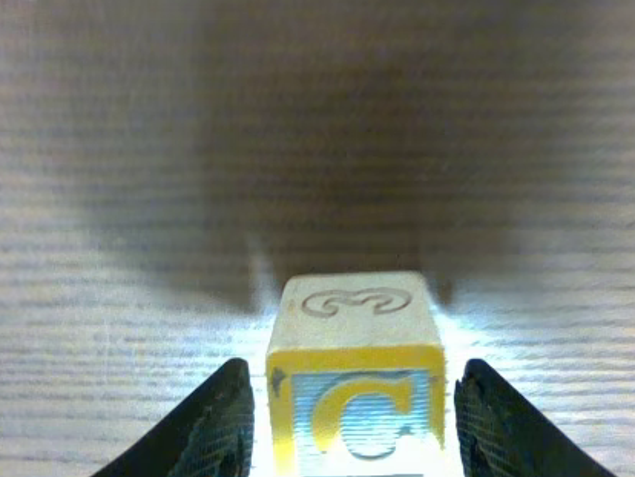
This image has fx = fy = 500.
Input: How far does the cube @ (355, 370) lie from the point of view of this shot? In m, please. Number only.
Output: 0.080
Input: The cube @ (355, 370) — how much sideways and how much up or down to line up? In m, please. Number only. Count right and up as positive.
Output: [0.002, 0.014]
